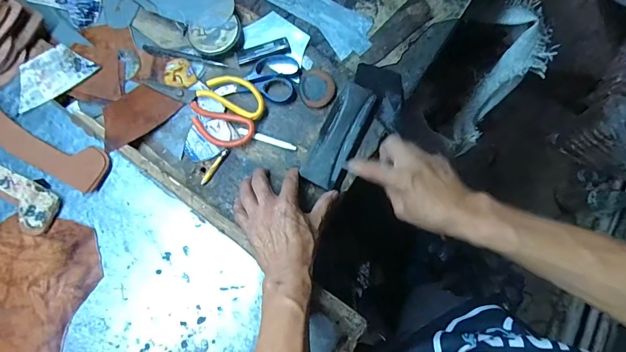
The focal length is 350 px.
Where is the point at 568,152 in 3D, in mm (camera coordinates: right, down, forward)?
(923, -85, 1278)

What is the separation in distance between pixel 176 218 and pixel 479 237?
0.365 metres

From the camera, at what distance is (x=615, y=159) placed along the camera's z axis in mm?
1154

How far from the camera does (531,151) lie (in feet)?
4.615

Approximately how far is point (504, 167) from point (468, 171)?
0.131m

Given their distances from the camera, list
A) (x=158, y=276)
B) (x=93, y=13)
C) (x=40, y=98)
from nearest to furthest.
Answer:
(x=158, y=276) < (x=40, y=98) < (x=93, y=13)

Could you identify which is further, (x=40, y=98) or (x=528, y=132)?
(x=528, y=132)

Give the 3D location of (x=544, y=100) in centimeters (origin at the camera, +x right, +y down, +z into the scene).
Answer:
(92.1, -30.0, 141.2)

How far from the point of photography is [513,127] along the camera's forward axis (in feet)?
4.625

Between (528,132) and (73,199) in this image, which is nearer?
(73,199)

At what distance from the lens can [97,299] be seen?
45.5 cm

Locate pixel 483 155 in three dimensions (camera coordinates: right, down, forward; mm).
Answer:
(680, -82, 1412)

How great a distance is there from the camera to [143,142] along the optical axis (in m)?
0.512

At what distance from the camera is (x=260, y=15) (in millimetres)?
546

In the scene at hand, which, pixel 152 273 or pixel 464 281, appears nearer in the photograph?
pixel 152 273

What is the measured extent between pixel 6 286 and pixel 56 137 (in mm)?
207

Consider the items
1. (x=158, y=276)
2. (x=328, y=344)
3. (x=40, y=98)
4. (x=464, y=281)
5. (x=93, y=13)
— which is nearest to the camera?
(x=328, y=344)

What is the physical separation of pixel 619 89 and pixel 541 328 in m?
0.849

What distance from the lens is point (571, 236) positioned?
347 mm

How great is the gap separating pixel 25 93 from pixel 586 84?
1.725 metres

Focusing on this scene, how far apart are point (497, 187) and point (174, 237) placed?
4.241 ft

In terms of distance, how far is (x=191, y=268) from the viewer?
0.452 meters

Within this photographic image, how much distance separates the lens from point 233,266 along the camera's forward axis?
0.445m
